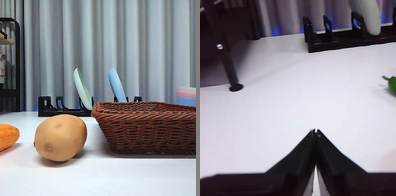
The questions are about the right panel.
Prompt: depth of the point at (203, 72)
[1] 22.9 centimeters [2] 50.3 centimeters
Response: [2] 50.3 centimeters

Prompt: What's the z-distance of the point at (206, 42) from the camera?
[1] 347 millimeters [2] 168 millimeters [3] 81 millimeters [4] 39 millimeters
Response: [1] 347 millimeters

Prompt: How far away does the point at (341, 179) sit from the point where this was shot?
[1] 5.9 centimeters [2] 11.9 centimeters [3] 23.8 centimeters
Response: [1] 5.9 centimeters

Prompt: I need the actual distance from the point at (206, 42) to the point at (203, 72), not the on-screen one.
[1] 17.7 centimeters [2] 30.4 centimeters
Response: [1] 17.7 centimeters

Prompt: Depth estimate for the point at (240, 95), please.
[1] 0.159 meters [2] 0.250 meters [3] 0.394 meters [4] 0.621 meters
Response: [3] 0.394 meters

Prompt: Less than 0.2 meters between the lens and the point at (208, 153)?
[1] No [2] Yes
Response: [1] No

